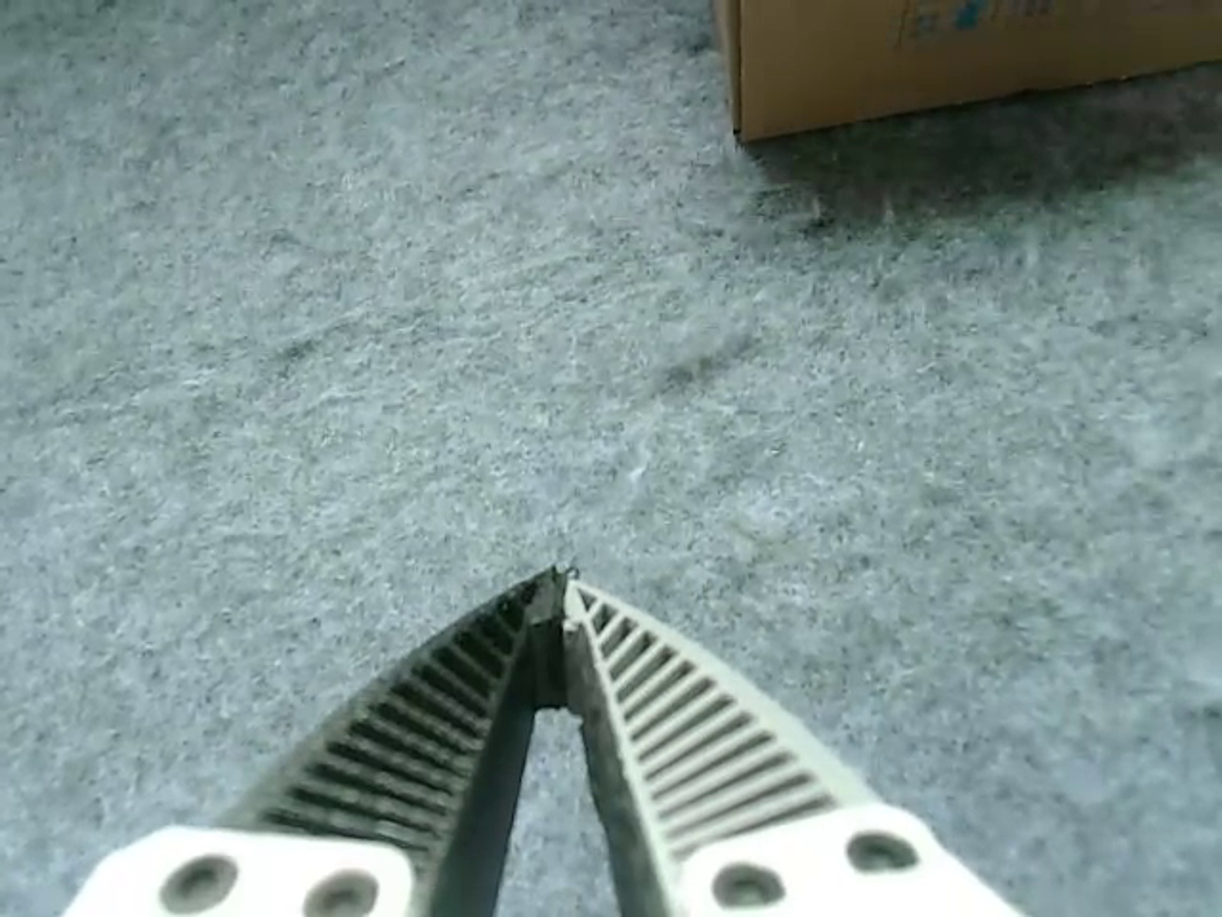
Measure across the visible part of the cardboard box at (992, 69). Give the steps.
Actual size ≈ 9.8 cm
Opposite edges: (728, 69), (1165, 69)
Apparent size = 1165 − 728 = 437 px
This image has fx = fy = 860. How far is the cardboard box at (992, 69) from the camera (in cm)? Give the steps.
Distance = focal length × actual size / apparent size = 860 × 9.8 / 437 = 19.3 cm
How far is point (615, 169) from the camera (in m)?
0.209
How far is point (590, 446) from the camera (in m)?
0.184
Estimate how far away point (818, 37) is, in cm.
17.5
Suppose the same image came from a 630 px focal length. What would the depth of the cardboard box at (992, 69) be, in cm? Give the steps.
Distance = focal length × actual size / apparent size = 630 × 9.8 / 437 = 14.1 cm
